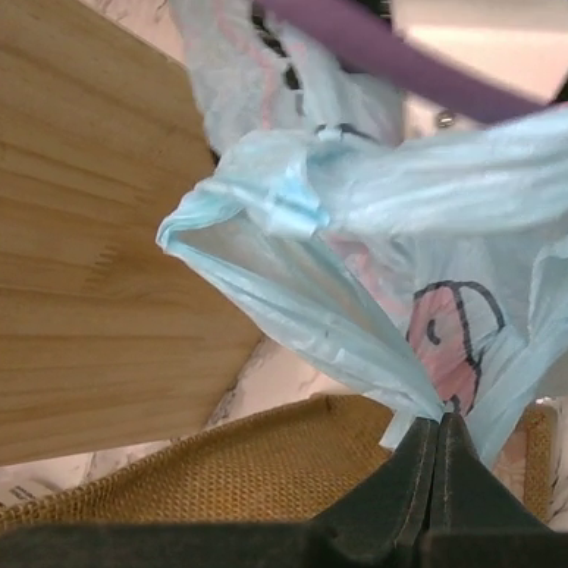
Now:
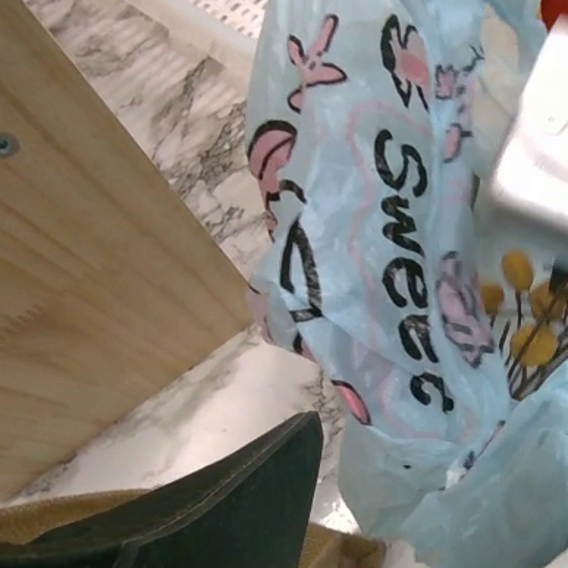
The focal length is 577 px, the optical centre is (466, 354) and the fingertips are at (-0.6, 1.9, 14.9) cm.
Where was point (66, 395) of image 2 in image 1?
[196, 328]
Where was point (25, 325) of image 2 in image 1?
[108, 269]
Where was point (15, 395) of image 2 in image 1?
[146, 340]
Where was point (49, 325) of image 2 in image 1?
[133, 262]
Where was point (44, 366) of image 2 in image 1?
[156, 305]
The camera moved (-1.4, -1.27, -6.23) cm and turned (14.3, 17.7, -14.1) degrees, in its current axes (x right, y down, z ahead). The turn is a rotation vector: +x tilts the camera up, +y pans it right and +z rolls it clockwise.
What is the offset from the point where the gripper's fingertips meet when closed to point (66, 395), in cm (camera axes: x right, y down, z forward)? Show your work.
Match in image 1: (196, 328)
Lens distortion: small
Without the rotation = (196, 328) rotated by (-14.3, -17.7, 14.1) degrees = (-69, 377)
Parallax in x = -69 - 66 = -135 px
Pixels from centre = -69 - 466 = -535 px
Depth = (focal length × move right - pixels from centre × move ahead) / parallax = (577 × (-1.4) - (-535) × (-6.23)) / (-135) = (-807.8 - 3333.05) / (-135) = -4140.85 / (-135) = 30.7 cm
Right of the camera ≈ -21.6 cm
Down from the camera ≈ 2.2 cm
Offset = (right, down, depth) - fingertips = (-21.6, 2.2, 30.7) - (-0.6, 1.9, 14.9) = (-21.0, 0.3, 15.8) cm
Between the fingers? no
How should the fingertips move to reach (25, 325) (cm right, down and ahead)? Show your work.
Match in image 1: (108, 269)
Lens distortion: small
Without the rotation = (108, 269) rotated by (-14.3, -17.7, 14.1) degrees = (-165, 277)
Parallax in x = -165 - 25 = -190 px
Pixels from centre = -165 - 466 = -631 px
Depth = (focal length × move right - pixels from centre × move ahead) / parallax = (577 × (-1.4) - (-631) × (-6.23)) / (-190) = (-807.8 - 3931.13) / (-190) = -4738.93 / (-190) = 24.9 cm
Right of the camera ≈ -19.3 cm
Down from the camera ≈ -1.3 cm
Offset = (right, down, depth) - fingertips = (-19.3, -1.3, 24.9) - (-0.6, 1.9, 14.9) = (-18.7, -3.2, 10.0) cm
Between the fingers? no
